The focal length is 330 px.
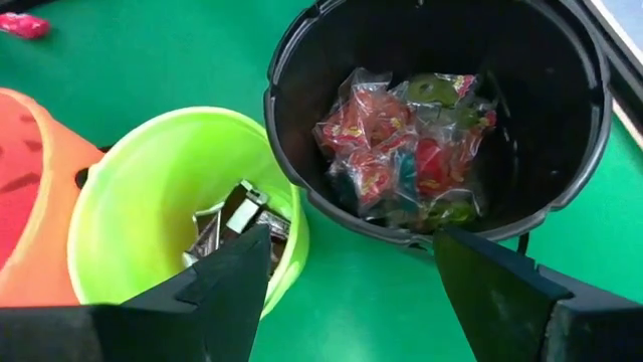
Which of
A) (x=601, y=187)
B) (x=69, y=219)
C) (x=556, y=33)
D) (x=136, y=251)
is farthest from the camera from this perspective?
(x=601, y=187)

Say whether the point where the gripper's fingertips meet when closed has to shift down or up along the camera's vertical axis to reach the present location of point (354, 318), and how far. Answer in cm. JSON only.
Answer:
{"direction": "down", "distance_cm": 9.4}

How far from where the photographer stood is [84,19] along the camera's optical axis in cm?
43.6

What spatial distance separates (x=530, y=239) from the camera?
265mm

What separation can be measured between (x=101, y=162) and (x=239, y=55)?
21.3 cm

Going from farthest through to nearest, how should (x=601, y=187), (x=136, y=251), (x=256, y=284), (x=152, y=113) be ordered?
1. (x=152, y=113)
2. (x=601, y=187)
3. (x=136, y=251)
4. (x=256, y=284)

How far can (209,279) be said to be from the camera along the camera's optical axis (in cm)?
6.8

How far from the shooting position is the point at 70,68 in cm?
41.1

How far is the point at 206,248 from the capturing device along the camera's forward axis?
0.894 feet

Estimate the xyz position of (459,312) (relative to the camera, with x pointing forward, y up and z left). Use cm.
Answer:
(9.2, -3.7, -3.7)

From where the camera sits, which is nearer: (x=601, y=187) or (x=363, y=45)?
(x=363, y=45)

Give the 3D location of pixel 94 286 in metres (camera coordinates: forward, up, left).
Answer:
(0.196, -0.063, 0.140)

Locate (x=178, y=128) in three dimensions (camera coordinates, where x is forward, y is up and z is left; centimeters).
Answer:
(22.5, 3.7, 10.3)

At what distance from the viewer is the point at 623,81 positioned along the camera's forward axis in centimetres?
28.5

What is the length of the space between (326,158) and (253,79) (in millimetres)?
155

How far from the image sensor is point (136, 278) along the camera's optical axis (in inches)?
9.01

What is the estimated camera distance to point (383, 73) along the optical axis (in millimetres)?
261

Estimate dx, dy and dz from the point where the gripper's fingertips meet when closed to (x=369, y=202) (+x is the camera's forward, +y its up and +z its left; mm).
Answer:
(124, 4, -20)

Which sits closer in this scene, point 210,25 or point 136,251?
point 136,251

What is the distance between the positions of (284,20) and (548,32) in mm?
282

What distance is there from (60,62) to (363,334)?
48.9 cm

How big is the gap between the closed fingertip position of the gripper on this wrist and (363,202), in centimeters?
12.7

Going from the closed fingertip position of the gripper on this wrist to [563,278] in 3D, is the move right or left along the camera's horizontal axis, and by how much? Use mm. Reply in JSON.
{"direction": "right", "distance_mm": 40}

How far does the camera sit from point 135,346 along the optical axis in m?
0.04

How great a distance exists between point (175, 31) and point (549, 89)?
1.329 ft

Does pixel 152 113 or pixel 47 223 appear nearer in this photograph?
pixel 47 223

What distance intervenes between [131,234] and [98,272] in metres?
0.04
